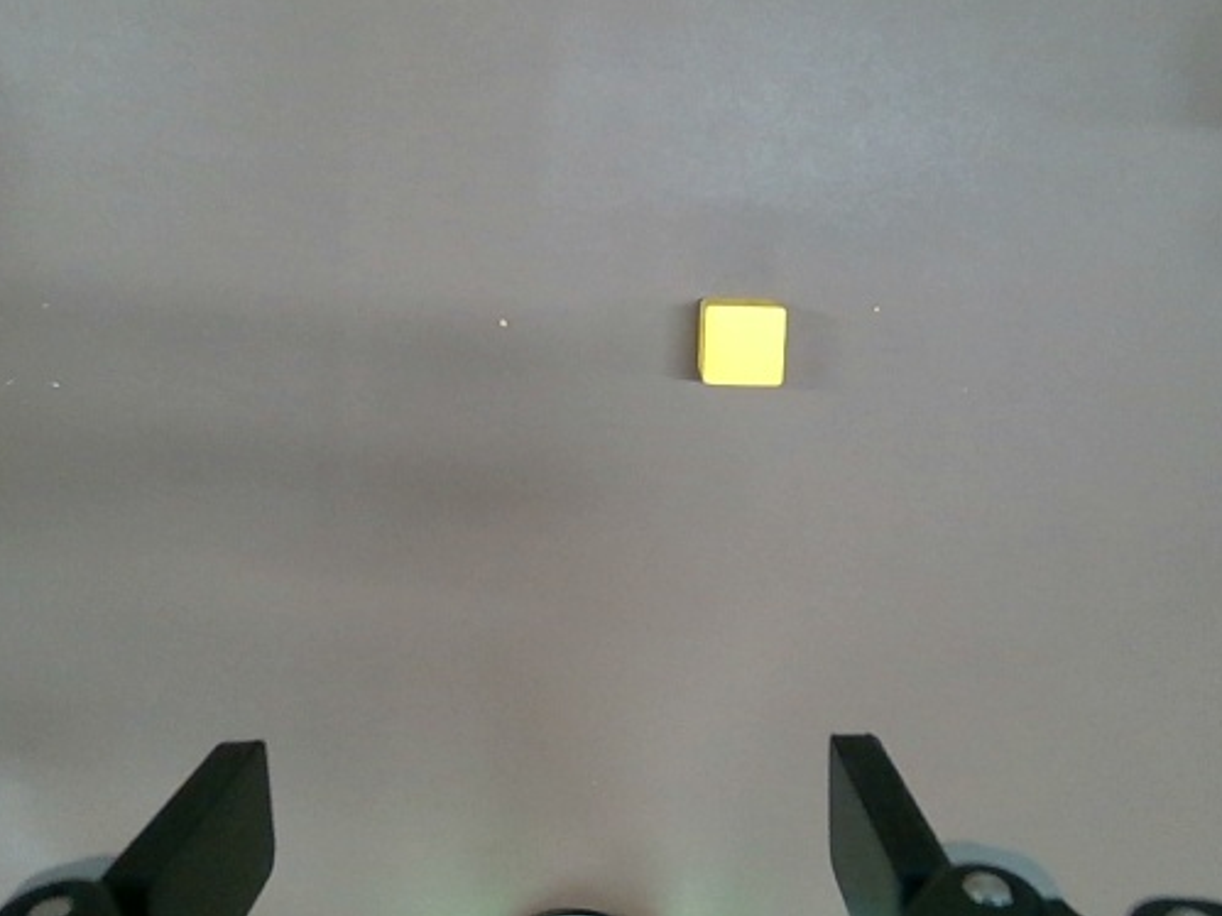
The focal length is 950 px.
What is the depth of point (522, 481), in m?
0.656
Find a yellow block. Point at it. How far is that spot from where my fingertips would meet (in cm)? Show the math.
Where the fingertips would meet: pixel (551, 755), depth: about 16.4 cm
Yellow block: pixel (740, 331), depth: about 57.4 cm
Ahead = object depth - fingertip depth = 57.4 - 16.4 = 41.0 cm
Right of the fingertips: about 8.8 cm
Down from the fingertips: about -10.7 cm
Distance = sqrt(ahead^2 + right^2 + down^2) = sqrt(41.0^2 + 8.8^2 + (-10.7)^2) = 43.3 cm
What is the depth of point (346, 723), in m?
0.703
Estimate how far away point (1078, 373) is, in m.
0.623
